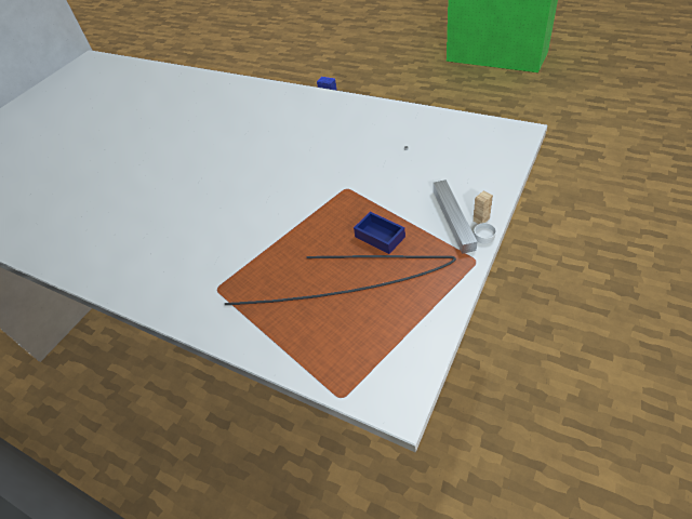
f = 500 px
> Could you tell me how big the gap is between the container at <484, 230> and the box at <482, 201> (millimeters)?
8 mm.
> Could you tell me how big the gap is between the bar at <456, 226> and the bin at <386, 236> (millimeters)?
87 mm.
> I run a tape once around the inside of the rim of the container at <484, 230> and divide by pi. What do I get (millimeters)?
37 mm.
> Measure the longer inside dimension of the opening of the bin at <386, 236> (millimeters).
73 mm.
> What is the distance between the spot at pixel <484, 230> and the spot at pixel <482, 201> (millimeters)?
61 mm.
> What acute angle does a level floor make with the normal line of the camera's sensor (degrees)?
48 degrees.
